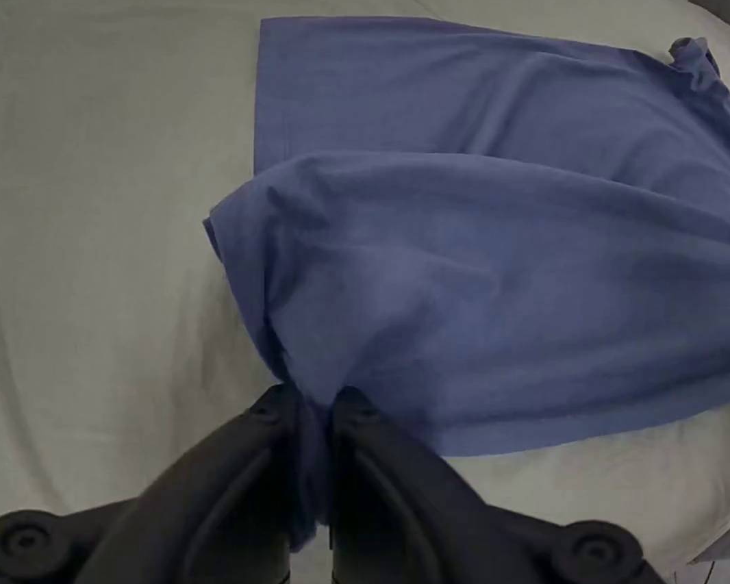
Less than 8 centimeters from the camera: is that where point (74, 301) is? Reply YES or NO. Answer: NO.
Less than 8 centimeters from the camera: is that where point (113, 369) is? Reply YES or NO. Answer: NO.
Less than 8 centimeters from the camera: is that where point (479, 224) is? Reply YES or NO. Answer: NO.
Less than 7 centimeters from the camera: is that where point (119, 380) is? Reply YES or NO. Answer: NO.
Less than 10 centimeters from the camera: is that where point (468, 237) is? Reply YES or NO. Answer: NO.
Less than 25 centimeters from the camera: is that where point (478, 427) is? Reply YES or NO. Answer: YES.
